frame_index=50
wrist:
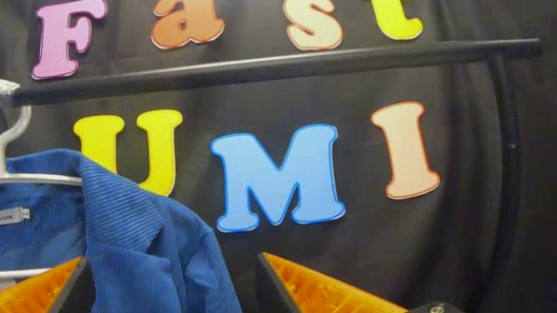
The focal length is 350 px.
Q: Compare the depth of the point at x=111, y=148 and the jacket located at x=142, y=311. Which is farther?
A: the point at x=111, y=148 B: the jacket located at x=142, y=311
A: A
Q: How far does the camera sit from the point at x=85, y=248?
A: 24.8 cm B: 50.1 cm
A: A
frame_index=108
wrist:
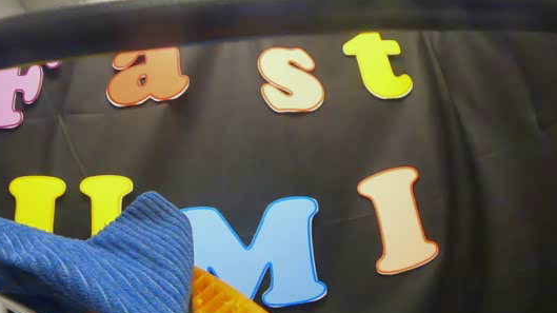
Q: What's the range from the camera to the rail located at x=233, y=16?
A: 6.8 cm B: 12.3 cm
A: A
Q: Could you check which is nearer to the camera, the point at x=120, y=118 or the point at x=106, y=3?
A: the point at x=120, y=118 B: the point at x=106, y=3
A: B
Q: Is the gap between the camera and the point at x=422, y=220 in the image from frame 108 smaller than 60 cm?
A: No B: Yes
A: A
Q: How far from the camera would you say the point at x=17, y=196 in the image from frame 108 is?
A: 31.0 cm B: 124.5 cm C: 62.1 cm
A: C
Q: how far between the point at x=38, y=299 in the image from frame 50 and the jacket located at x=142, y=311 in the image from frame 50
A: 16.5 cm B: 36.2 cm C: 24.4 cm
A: A
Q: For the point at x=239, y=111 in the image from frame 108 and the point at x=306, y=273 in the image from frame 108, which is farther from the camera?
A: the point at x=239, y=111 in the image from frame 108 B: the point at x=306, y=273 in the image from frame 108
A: A
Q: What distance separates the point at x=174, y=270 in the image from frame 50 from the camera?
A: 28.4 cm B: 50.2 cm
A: A
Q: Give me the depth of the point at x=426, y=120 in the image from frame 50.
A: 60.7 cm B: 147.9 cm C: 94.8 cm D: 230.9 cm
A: C
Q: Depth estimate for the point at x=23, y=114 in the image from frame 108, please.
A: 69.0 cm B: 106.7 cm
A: A
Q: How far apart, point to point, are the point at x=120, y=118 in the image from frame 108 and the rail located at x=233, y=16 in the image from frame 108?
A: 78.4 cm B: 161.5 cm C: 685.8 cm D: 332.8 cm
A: A
